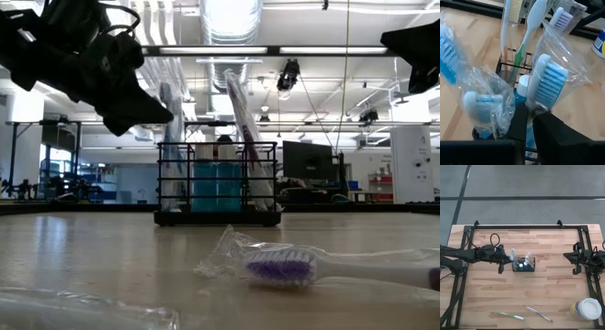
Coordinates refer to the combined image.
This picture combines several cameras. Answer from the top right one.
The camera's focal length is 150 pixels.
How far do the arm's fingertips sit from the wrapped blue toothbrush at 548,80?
Roughly 2.9 centimeters.

